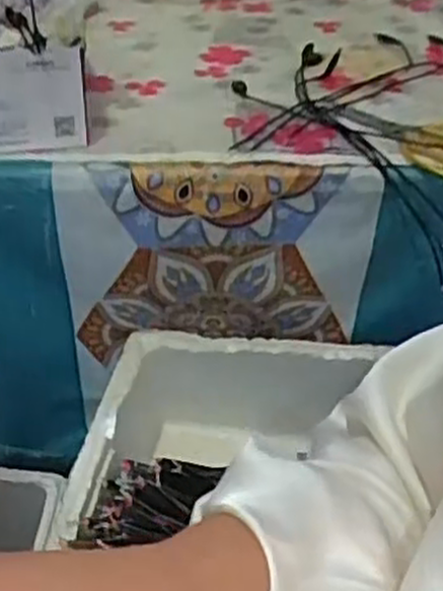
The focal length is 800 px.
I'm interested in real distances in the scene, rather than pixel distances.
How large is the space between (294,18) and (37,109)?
519 millimetres

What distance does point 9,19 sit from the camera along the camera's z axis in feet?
2.656

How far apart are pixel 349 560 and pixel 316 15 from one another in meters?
1.011

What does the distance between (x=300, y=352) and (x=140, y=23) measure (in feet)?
1.593

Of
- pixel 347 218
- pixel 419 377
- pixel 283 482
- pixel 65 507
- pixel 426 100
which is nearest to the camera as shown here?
pixel 283 482

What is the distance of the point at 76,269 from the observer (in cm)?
86.4

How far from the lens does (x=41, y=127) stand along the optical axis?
796mm

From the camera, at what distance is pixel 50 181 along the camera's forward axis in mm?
789

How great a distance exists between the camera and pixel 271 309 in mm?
902

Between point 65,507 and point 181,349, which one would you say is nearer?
point 65,507

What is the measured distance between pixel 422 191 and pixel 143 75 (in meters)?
0.357

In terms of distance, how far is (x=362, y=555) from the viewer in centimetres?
28.6

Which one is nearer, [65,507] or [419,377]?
[419,377]

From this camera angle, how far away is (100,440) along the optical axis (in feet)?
2.624

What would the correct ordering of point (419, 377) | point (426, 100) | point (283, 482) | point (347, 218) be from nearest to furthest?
point (283, 482), point (419, 377), point (347, 218), point (426, 100)

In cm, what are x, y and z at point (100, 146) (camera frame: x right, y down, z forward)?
(-12.2, -14.5, 83.1)

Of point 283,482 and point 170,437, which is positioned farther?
point 170,437

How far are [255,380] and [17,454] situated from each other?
30.5 cm

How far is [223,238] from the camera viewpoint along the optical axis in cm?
83.7

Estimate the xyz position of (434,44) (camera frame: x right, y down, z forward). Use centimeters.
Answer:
(26.8, -31.1, 109.4)

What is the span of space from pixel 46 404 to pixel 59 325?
10.9cm

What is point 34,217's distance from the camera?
2.660ft

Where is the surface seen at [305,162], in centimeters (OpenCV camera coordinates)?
(8.1, -12.5, 81.7)
